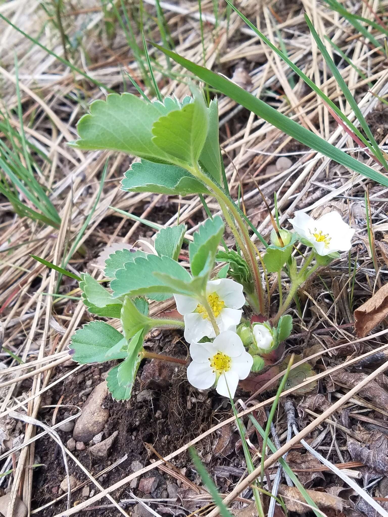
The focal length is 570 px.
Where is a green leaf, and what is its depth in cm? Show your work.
Position in the image: (121, 127)
Edge pixels: (80, 119), (173, 158)
Size in the image = √((173 - 80)² + (158 - 119)²) = 101 px
Physical size ≈ 2.6 cm
Depth = focal length × physical size / size in the image = 570 × 2.6 / 101 = 14.7 cm
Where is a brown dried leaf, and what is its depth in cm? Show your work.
Position in the image: (315, 496)
Edge pixels: (278, 492), (346, 504)
Size in the image = √((346 - 278)² + (504 - 492)²) = 69 px
Physical size ≈ 1.8 cm
Depth = focal length × physical size / size in the image = 570 × 1.8 / 69 = 14.9 cm
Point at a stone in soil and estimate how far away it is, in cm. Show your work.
Position in the image: (92, 415)
Edge pixels: (81, 441), (105, 382)
Size in the image = √((105 - 81)² + (441 - 382)²) = 64 px
Physical size ≈ 2.0 cm
Depth = focal length × physical size / size in the image = 570 × 2.0 / 64 = 17.8 cm
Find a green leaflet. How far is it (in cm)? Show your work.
Position in the image: (161, 179)
Edge pixels: (125, 175), (207, 188)
Size in the image = √((207 - 125)² + (188 - 175)²) = 83 px
Physical size ≈ 2.4 cm
Depth = focal length × physical size / size in the image = 570 × 2.4 / 83 = 16.5 cm
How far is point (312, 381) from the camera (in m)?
0.163
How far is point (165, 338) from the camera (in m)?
0.191
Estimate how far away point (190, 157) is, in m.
0.151
